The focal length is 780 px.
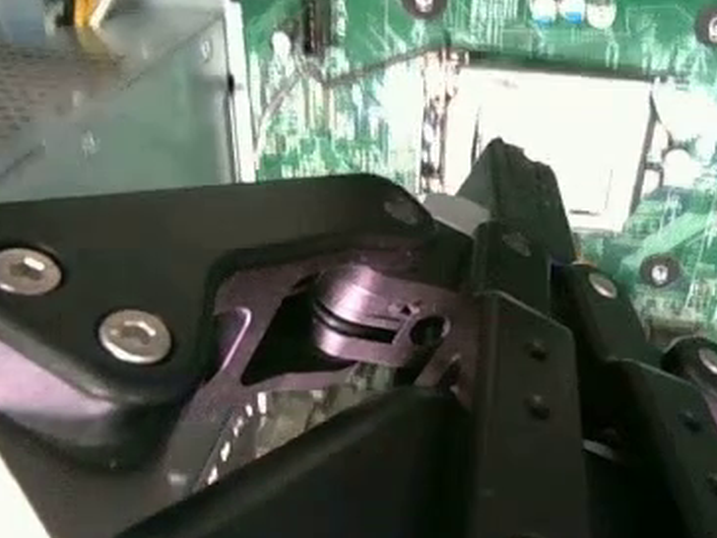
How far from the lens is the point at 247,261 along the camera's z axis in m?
0.090

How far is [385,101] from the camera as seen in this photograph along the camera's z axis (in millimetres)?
218

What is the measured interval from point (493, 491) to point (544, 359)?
27 millimetres

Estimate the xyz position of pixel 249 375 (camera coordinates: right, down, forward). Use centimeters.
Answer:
(-1.4, 1.4, 10.5)

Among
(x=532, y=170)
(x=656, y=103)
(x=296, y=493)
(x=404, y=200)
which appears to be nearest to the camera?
(x=296, y=493)

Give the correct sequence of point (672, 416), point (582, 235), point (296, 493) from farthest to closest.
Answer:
point (582, 235) → point (672, 416) → point (296, 493)

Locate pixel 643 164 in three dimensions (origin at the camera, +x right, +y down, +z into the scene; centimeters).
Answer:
(7.8, -2.9, 20.6)

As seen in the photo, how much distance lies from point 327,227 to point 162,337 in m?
0.033

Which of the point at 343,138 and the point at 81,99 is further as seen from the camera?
the point at 343,138

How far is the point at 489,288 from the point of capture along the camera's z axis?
105 millimetres

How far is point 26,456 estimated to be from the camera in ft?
0.232

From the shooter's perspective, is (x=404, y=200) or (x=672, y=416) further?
(x=404, y=200)

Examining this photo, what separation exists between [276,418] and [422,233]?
0.182 m

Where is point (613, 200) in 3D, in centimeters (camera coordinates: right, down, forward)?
(7.2, -1.9, 21.3)

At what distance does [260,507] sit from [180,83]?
157 mm

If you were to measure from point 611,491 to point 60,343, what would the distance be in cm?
6.0

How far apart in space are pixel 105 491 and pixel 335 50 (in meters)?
0.165

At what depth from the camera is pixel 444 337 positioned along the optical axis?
0.108 metres

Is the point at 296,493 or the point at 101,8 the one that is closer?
the point at 296,493

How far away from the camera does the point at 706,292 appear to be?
228 mm

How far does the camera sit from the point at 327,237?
100 mm

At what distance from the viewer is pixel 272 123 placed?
0.759 feet

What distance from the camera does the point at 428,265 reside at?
115 mm
